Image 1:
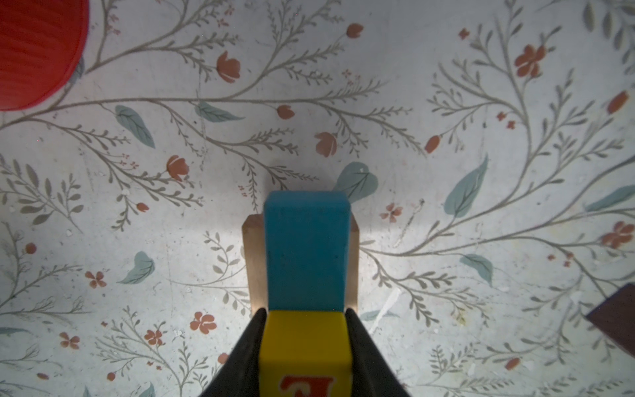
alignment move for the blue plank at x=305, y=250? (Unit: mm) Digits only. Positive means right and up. +1, +36
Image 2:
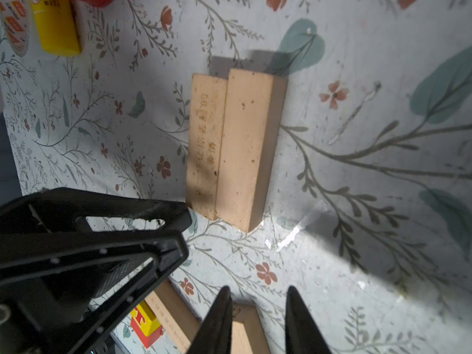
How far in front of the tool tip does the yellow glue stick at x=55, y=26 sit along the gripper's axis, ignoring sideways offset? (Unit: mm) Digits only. 153
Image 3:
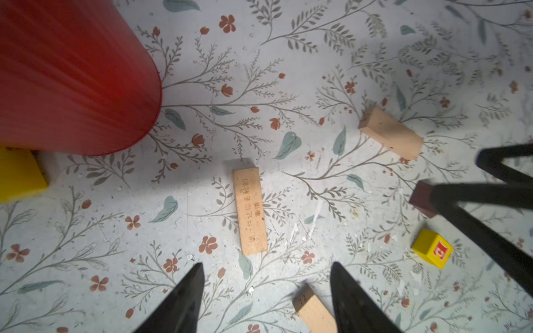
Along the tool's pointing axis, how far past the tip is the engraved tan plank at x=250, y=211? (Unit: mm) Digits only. 77
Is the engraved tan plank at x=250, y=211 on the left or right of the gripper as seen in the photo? left
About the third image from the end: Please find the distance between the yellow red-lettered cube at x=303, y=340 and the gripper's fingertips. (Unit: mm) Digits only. 22
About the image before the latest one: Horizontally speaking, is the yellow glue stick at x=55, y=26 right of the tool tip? no
